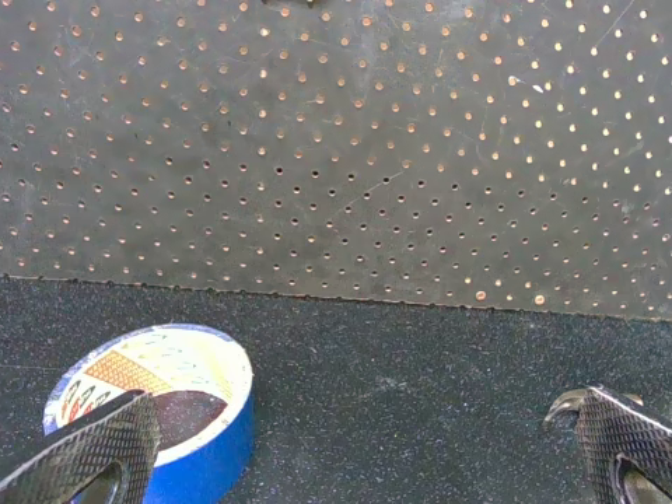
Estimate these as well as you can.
**Question:** Depth estimate for the spot at (100, 290), please. In inches, please. Reply in plain English.
**Answer:** It's 14.3 inches away.

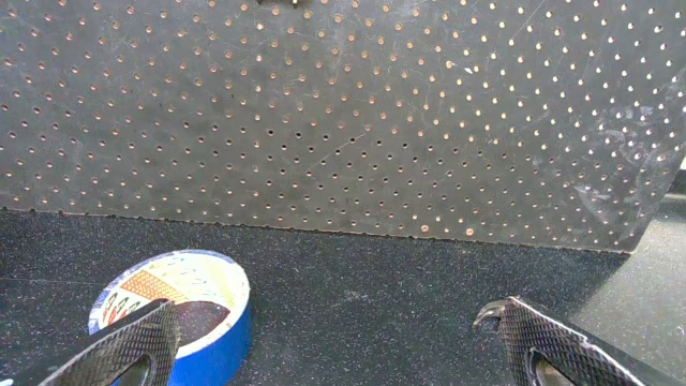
**Question:** Depth estimate for the spot at (402, 285), please. In inches, please. Reply in plain English.
**Answer:** It's 12.4 inches away.

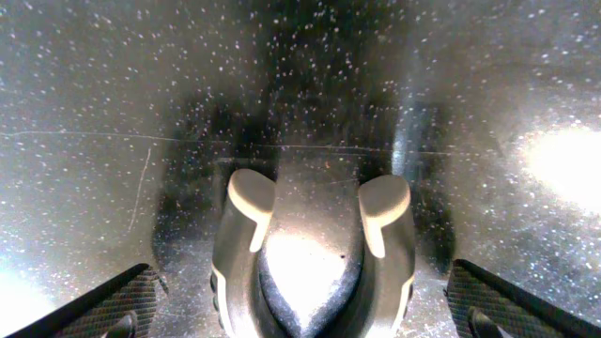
**Question:** Depth estimate for the spot at (476, 198), please. In inches, please. Reply in plain English.
**Answer:** It's 3.5 inches away.

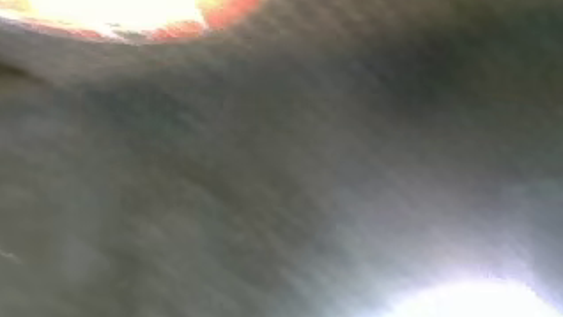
**Question:** Depth estimate for the spot at (192, 248), please. In inches, please. Reply in plain English.
**Answer:** It's 14.1 inches away.

